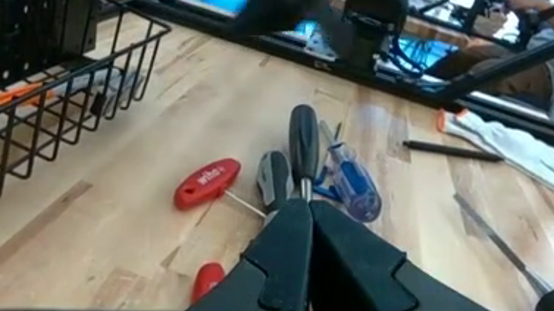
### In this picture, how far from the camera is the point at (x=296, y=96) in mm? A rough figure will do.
I'd estimate 565 mm.

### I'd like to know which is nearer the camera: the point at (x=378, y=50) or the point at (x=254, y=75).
The point at (x=254, y=75) is the nearer one.

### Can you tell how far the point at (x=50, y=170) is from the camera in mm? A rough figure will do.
Somewhere near 338 mm.

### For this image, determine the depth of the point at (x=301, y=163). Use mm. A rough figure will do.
384 mm.

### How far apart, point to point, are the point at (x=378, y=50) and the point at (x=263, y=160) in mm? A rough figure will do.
Estimated: 366 mm.

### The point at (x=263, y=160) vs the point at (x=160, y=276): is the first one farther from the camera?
Yes

